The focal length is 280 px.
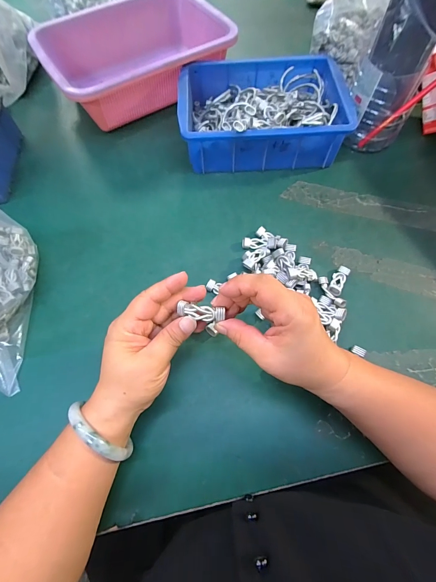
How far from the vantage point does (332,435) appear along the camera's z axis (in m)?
0.28

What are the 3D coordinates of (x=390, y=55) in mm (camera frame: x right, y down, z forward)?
(229, -313, 367)

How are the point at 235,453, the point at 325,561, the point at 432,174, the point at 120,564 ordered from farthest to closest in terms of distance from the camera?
the point at 432,174 → the point at 120,564 → the point at 235,453 → the point at 325,561

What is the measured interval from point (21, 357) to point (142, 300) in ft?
0.63

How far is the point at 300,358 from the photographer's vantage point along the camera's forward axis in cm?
21.7

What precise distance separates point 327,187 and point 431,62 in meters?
0.24

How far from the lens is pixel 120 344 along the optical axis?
0.23 m

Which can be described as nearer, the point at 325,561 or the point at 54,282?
the point at 325,561

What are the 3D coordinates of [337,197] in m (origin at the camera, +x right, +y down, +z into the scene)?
(0.177, -0.139, 0.410)

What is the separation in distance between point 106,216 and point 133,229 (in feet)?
0.17

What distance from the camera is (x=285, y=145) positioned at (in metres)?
0.40

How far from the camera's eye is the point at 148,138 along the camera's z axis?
47.5 centimetres

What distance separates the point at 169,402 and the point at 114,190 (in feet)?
1.08

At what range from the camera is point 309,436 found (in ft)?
0.93

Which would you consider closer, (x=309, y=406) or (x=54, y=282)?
(x=309, y=406)

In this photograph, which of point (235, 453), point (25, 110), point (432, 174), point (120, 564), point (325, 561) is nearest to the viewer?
point (325, 561)

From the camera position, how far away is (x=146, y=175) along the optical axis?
1.463ft

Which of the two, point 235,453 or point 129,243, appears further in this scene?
point 129,243

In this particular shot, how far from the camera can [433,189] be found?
417 mm

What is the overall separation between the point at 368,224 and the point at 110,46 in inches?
22.95

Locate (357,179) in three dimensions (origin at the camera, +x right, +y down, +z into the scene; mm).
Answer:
(217, -174, 430)

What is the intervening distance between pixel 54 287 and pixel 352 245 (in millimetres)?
399

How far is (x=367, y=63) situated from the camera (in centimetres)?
37.8
